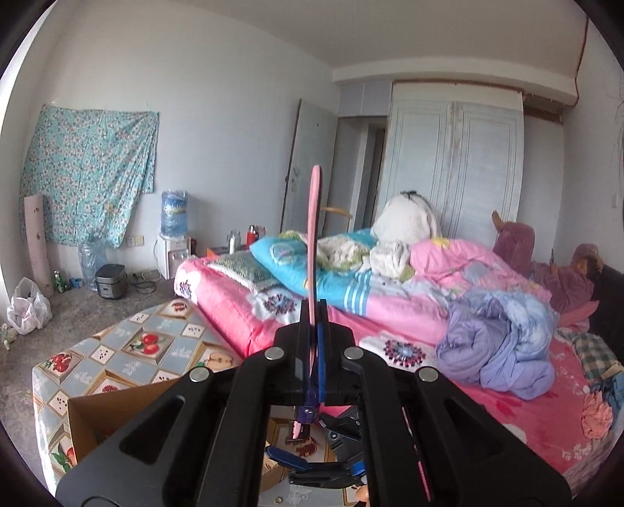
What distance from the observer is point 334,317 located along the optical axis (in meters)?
0.758

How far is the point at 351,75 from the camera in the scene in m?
2.604

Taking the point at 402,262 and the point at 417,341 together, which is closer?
the point at 417,341

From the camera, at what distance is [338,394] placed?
0.205 feet

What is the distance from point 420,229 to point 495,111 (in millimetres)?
1975

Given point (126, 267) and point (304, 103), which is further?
point (304, 103)

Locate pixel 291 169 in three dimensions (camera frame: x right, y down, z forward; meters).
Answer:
(-0.260, -0.931, 2.694)

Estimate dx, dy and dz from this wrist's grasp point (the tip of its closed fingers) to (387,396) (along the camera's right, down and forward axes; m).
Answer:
(0.020, 0.005, -0.077)

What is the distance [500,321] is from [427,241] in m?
0.550

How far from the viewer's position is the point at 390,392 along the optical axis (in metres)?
0.054

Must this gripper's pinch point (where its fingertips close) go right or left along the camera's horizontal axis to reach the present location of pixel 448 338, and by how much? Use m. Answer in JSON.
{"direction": "right", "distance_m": 0.361}

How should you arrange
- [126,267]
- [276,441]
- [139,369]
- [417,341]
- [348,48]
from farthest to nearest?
[348,48] → [126,267] → [417,341] → [139,369] → [276,441]

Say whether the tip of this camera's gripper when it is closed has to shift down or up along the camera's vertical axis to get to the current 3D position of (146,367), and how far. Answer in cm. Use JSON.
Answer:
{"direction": "down", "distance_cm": 25.3}

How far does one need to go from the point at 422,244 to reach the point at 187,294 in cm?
102.0

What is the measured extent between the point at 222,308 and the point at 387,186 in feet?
8.105

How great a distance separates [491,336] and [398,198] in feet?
4.120

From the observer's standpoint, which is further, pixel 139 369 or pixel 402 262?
pixel 402 262

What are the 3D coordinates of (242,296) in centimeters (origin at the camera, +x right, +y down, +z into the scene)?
(-24.5, 16.7, 79.0)

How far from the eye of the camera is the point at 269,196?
2.631 metres

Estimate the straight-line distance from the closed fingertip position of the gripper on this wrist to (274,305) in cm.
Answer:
68.6

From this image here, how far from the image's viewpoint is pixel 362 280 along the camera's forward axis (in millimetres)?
884

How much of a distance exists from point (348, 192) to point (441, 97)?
6.490 feet

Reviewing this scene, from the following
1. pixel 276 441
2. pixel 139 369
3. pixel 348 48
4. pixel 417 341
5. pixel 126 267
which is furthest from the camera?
pixel 348 48

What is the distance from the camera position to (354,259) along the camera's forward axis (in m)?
1.135

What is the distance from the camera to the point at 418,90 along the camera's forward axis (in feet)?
7.475

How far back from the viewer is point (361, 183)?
136.33 inches

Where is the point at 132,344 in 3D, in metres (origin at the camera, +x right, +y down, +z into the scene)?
(-0.491, 0.261, 0.471)
